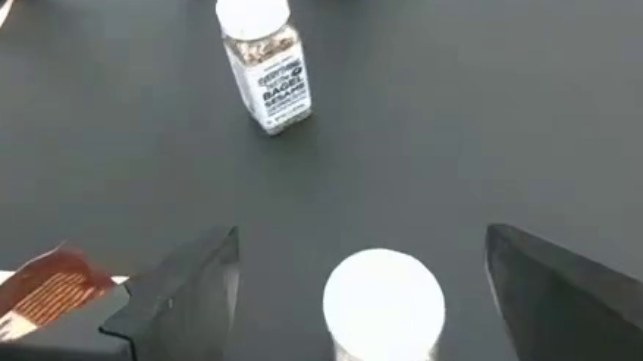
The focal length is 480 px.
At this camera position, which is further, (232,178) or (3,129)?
(3,129)

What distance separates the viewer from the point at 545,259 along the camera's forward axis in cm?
8.9

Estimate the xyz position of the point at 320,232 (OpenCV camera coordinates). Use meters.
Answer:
(-0.001, 0.035, 0.323)

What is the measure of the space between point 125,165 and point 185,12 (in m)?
0.187

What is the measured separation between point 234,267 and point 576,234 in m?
0.273

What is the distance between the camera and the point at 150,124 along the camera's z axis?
391mm

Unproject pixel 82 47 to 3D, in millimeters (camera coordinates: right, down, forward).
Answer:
(-233, -130, 455)

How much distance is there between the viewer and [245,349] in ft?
0.936

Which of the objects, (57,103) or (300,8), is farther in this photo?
(300,8)

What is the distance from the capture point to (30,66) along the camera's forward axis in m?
0.448

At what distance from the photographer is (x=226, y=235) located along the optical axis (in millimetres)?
98

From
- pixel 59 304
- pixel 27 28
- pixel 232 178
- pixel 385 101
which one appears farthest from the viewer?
pixel 27 28

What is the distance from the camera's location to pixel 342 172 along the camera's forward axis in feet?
1.140

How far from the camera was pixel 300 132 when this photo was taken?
372 millimetres

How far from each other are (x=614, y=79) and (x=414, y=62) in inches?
6.18

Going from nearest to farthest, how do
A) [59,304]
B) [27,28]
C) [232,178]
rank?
[59,304] < [232,178] < [27,28]

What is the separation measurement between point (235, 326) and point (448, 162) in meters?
0.185

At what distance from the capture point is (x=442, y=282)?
29.6 cm

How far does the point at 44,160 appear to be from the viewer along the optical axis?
14.96 inches

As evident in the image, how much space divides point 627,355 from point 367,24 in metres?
0.406

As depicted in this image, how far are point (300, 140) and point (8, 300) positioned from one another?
0.225 metres

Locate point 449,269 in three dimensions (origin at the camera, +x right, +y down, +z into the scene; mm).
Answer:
(81, 56, 301)

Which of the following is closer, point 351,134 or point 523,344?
point 523,344
